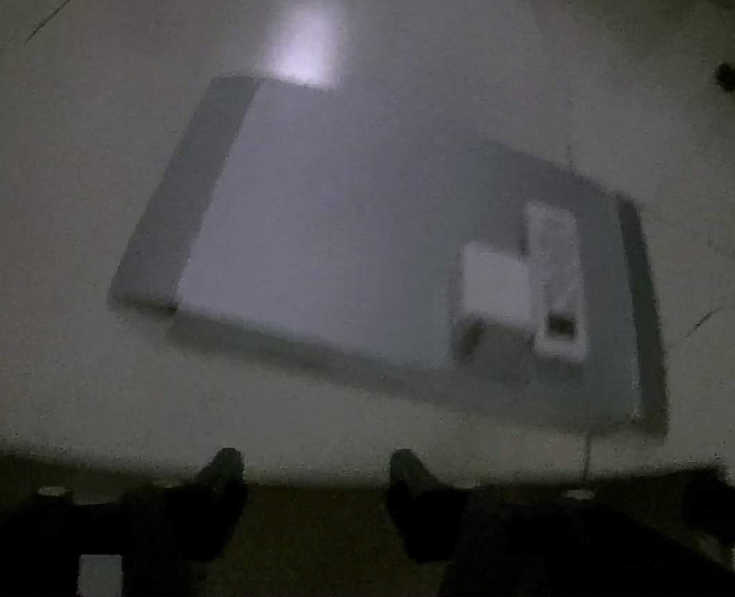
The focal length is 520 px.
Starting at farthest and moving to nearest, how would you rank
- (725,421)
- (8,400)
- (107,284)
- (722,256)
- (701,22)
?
(701,22) → (722,256) → (725,421) → (107,284) → (8,400)

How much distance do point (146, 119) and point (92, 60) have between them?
11.9 centimetres

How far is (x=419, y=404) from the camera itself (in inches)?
13.28

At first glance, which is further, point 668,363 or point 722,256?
point 722,256

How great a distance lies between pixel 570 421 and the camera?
35.6cm

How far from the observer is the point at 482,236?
40.4cm

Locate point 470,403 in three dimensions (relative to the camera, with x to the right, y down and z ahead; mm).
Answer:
(71, 71, 346)

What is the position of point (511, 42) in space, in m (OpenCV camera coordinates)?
(0.186, -0.322, 0.582)

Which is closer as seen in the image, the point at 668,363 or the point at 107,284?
the point at 107,284

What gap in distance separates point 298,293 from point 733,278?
0.49 metres

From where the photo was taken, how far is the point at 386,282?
14.32 inches

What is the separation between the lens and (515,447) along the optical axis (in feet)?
1.11

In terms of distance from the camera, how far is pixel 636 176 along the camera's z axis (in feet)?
1.69

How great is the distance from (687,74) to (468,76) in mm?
517

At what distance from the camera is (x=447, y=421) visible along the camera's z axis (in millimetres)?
337

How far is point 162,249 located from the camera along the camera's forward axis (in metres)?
0.35

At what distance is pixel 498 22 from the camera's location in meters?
0.60

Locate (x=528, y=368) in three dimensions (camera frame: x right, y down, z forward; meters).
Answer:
(0.117, 0.049, 0.362)

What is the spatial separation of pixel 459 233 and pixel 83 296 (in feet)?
0.92

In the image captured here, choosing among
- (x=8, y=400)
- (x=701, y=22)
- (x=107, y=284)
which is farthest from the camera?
(x=701, y=22)

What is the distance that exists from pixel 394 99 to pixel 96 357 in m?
0.34

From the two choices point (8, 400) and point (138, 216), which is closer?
point (8, 400)

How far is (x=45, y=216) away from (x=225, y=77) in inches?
8.21
